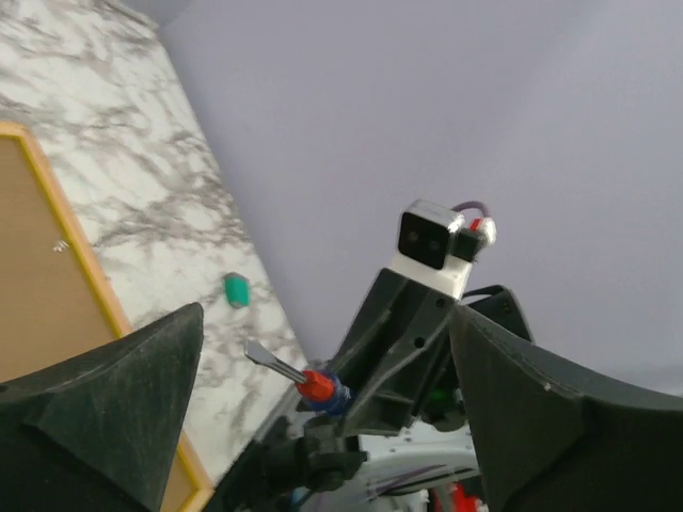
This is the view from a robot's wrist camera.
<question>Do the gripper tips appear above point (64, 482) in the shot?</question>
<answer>Yes.</answer>
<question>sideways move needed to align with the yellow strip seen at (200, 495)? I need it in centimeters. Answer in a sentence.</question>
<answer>I need to move sideways to line up with the yellow strip seen at (200, 495), and the move is 14.8 centimeters left.</answer>
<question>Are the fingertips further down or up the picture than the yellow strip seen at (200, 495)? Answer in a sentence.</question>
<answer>In the picture, the fingertips appear further up.</answer>
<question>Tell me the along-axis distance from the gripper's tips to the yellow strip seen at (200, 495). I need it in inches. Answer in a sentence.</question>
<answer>Counting only the direction the gripper points, the yellow strip seen at (200, 495) is ahead of the jaw tips by 0.4 inches.</answer>
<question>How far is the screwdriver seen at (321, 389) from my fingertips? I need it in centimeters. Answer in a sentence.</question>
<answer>Distance from the claw tips to the screwdriver seen at (321, 389) is estimated at 6.2 centimeters.</answer>
